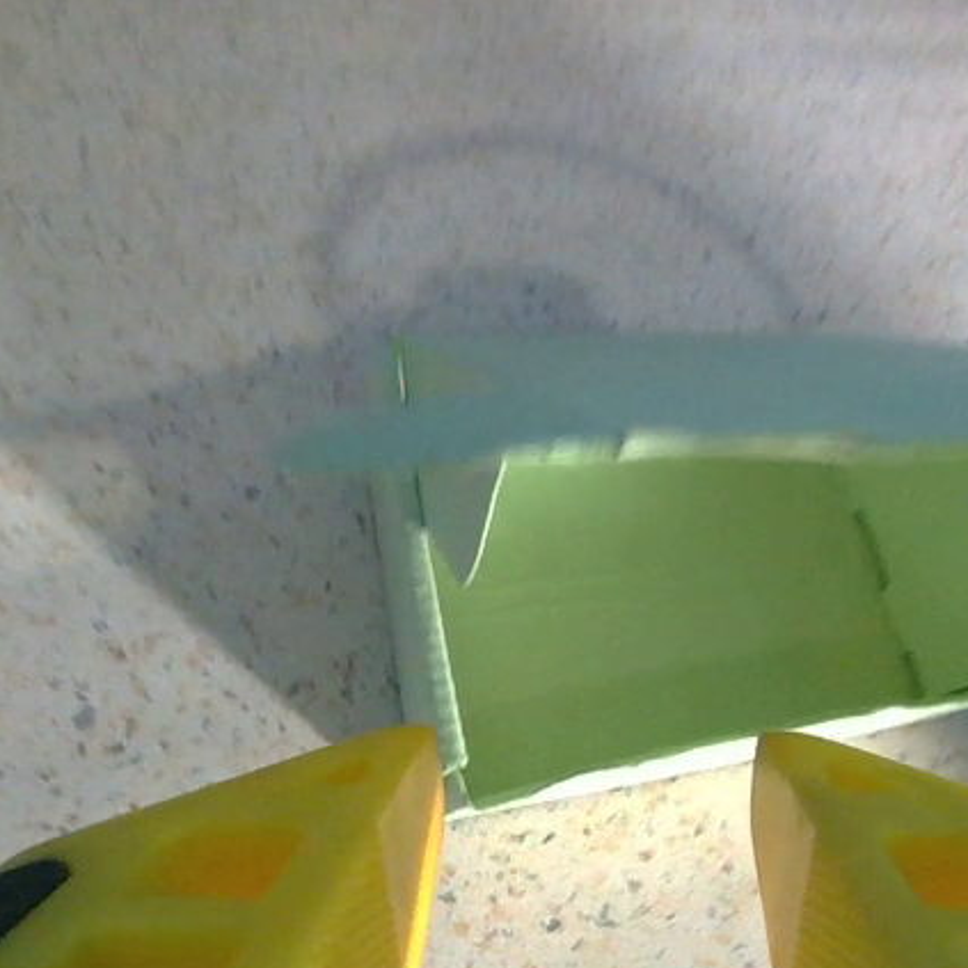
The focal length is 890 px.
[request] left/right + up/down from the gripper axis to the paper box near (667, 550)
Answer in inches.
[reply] To center the paper box near (667, 550) on the tool axis, the gripper moves 0.8 inches to the right and 2.6 inches down.
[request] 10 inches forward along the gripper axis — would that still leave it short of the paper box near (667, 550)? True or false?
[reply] False
